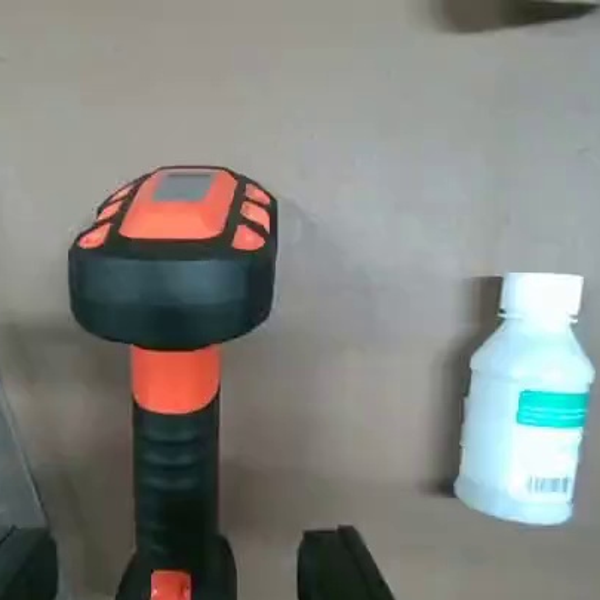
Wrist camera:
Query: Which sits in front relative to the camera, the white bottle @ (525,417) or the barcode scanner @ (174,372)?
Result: the barcode scanner
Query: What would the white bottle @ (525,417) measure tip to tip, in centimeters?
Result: 9.8 cm
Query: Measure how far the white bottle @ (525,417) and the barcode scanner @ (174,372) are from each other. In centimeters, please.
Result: 14.0 cm
